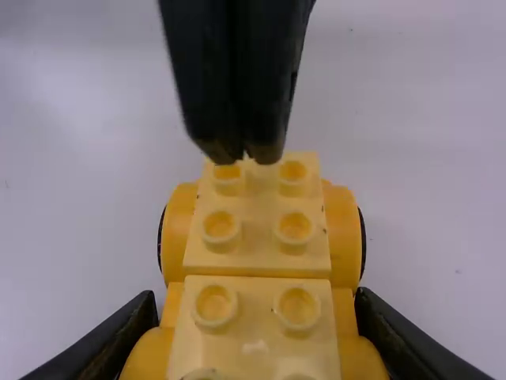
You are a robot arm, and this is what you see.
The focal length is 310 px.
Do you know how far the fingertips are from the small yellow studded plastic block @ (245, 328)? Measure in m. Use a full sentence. The gap between the jaw tips and the small yellow studded plastic block @ (245, 328) is about 0.040 m.
